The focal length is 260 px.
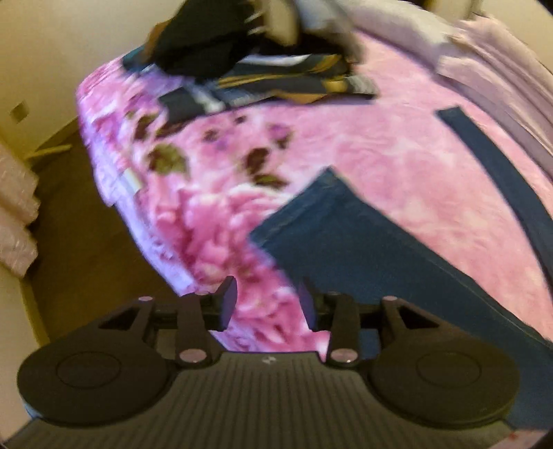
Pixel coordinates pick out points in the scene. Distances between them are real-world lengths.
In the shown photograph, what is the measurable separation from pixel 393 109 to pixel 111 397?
1.797ft

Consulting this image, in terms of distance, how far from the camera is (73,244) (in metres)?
0.80

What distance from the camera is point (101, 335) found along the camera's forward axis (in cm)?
6.0

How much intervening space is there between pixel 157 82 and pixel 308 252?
39.9 centimetres

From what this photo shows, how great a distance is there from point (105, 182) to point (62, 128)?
0.99m

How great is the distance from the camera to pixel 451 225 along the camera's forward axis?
0.31 metres

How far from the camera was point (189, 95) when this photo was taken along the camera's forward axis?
14.67 inches

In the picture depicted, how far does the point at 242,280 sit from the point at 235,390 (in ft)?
0.67

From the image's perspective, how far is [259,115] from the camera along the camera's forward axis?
371 mm

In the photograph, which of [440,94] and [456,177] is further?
[440,94]

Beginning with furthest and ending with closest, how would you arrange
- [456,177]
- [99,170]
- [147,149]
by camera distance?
[99,170] > [456,177] > [147,149]

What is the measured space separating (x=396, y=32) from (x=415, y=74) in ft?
0.62

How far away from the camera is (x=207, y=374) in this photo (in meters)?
0.05

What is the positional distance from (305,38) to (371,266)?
345 mm

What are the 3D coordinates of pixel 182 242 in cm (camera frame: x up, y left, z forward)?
(-2.3, 9.5, 27.1)

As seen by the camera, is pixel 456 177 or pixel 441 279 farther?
pixel 456 177

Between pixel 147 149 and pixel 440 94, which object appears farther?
pixel 440 94

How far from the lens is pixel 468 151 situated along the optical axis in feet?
1.33

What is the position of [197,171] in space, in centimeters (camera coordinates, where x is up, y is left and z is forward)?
(6.1, 8.8, 30.5)

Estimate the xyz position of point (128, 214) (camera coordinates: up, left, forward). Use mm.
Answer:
(13, 266, 441)

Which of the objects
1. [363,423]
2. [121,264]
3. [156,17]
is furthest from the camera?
[156,17]

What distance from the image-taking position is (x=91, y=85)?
412 mm

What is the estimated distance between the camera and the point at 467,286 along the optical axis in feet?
0.80
